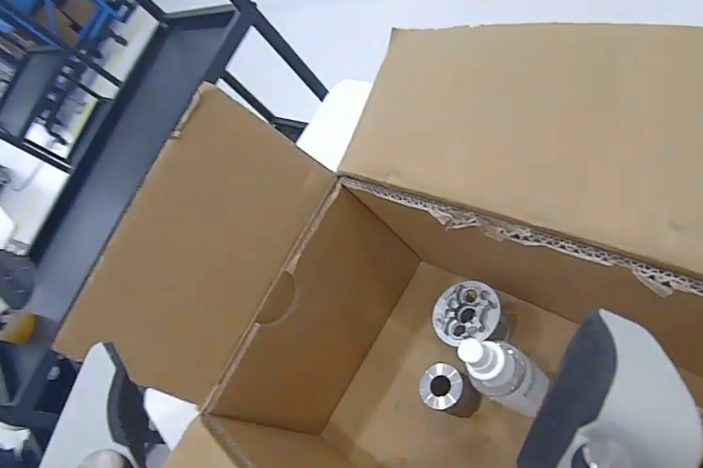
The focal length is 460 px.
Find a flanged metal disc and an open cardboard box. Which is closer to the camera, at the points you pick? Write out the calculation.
Flanged metal disc: at (467, 311), depth ≈ 38.4 cm
Open cardboard box: at (624, 128), depth ≈ 23.4 cm
Comparison: 23.4 < 38.4
Closer to the camera: open cardboard box
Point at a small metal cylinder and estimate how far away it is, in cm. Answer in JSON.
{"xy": [443, 388], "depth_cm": 38.9}
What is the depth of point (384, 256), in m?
0.45
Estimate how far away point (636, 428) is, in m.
0.07
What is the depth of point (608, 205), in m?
0.23
